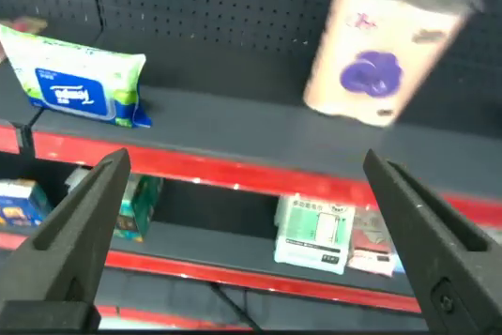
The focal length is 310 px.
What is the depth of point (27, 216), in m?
0.774
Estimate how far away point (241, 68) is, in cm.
58.3
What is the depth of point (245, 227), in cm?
83.4
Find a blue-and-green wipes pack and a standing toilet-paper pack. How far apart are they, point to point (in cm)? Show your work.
Blue-and-green wipes pack: pixel (71, 77), depth ≈ 40.5 cm
Standing toilet-paper pack: pixel (376, 62), depth ≈ 44.0 cm
Offset across the image ≈ 42.4 cm
Depth offset = 44.0 − 40.5 = 3.5 cm
Straight-line distance = √(offset across the image² + depth offset²) = √(42.4² + 3.5²) = 42.5 cm
